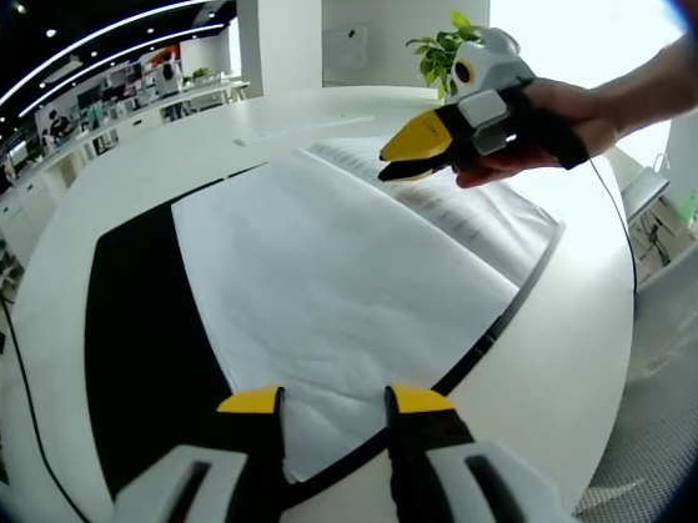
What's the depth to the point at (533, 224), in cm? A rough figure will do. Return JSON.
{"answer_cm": 22}

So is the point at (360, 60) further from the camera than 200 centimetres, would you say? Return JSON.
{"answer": true}

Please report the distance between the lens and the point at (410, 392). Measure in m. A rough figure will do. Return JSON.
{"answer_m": 0.10}

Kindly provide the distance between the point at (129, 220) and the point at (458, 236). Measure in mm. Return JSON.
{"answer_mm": 354}

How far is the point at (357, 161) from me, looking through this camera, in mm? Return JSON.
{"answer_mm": 292}

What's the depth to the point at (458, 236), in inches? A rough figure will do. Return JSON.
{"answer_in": 8}

